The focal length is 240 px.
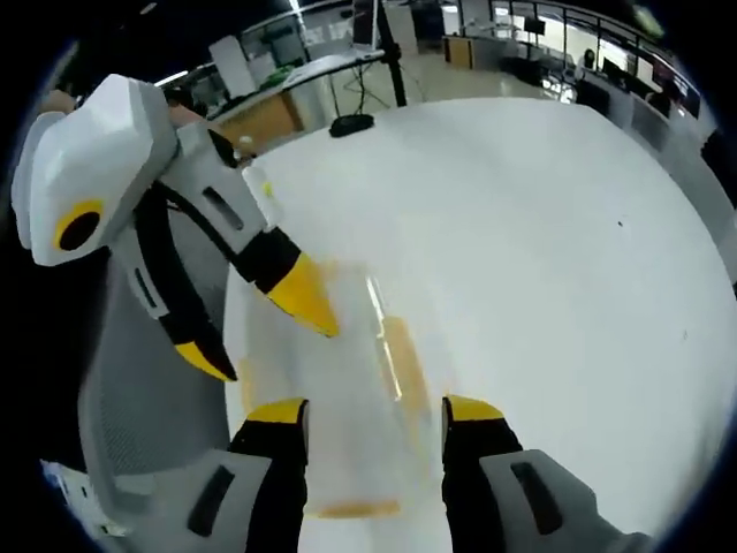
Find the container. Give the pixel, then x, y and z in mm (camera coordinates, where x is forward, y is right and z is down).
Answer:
(346, 392), at (207, -24, 99)

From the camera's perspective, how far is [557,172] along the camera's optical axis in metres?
0.290

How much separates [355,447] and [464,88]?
146.73 inches

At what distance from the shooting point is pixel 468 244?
0.256 meters

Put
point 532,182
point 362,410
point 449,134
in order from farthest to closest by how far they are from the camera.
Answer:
point 449,134, point 532,182, point 362,410

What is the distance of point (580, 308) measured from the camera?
0.189 meters

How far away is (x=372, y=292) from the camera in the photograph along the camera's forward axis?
0.252 m

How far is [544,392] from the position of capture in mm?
164

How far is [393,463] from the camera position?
16.7cm

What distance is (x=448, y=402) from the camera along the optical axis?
0.093 m

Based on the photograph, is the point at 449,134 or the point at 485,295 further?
the point at 449,134

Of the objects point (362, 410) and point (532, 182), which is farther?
point (532, 182)

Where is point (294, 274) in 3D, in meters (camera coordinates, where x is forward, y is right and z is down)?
(0.110, -0.036, -0.004)

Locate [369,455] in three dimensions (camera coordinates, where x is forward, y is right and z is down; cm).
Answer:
(17.4, -0.3, 14.9)

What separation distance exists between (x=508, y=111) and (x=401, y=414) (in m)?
0.665

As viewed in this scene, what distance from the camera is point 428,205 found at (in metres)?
0.296

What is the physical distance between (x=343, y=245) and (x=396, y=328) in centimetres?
12.2

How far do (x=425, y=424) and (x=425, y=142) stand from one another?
16.71 inches
